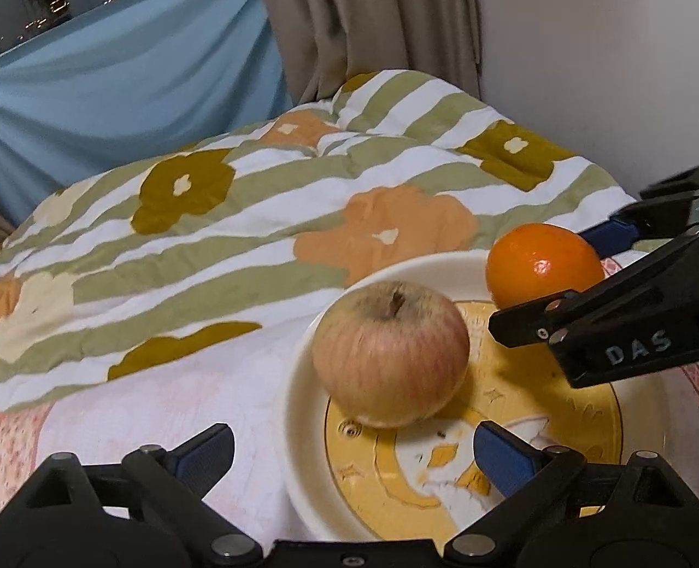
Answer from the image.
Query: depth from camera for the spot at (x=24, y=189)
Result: About 110 centimetres
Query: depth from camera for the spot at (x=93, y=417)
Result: About 24 centimetres
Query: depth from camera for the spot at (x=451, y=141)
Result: About 84 centimetres
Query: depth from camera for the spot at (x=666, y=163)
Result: About 65 centimetres
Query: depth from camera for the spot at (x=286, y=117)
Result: About 104 centimetres
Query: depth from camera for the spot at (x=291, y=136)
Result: About 93 centimetres
